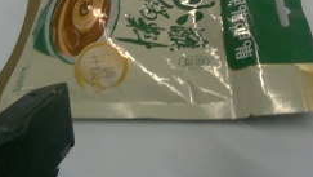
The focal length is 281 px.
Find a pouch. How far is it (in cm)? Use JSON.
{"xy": [168, 38], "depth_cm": 16.7}
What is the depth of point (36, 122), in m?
0.070
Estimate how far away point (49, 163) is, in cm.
7.4
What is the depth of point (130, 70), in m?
0.155
